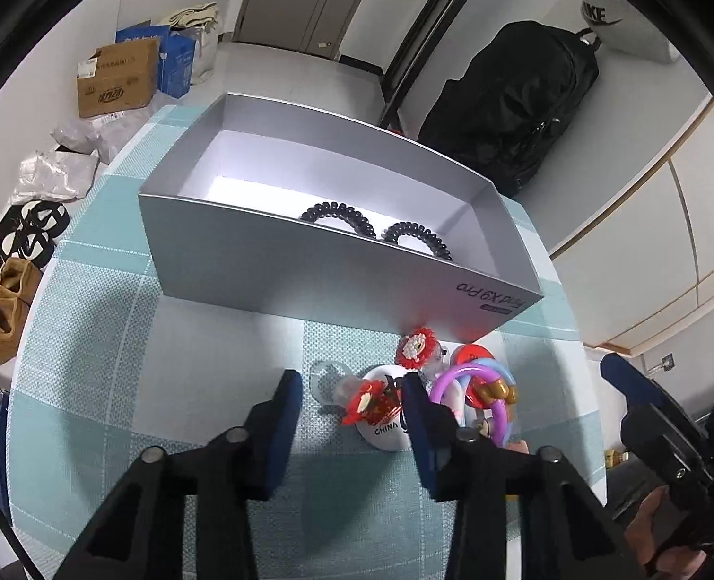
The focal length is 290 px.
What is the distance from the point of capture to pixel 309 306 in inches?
5.01

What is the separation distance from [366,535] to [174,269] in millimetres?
139

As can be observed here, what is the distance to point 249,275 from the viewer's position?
4.20 inches

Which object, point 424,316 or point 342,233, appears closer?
point 342,233

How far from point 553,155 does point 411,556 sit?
602mm

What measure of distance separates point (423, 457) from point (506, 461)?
0.084 ft

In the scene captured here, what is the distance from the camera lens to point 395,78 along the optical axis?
1584mm

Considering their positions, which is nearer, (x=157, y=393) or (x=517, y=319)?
(x=157, y=393)

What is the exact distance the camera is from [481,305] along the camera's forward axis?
13.1 centimetres

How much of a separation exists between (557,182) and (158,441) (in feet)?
1.964

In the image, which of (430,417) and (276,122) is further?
(276,122)

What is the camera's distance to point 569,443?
163 millimetres

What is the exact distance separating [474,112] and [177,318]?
52.2cm

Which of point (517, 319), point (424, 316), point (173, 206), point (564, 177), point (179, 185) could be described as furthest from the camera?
point (564, 177)

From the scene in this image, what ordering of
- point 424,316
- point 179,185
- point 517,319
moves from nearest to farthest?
point 179,185, point 424,316, point 517,319

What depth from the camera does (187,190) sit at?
11.6 cm

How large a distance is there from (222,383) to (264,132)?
0.136 metres

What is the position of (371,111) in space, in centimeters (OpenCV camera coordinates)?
(8.4, -95.8, 134.8)

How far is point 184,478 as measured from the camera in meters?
0.056

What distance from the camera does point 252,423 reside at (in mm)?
80

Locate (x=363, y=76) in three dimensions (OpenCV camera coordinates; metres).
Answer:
(0.061, -1.576, 1.728)

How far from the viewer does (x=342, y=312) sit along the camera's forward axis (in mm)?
133

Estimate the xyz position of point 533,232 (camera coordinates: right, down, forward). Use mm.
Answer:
(219, -75, 311)
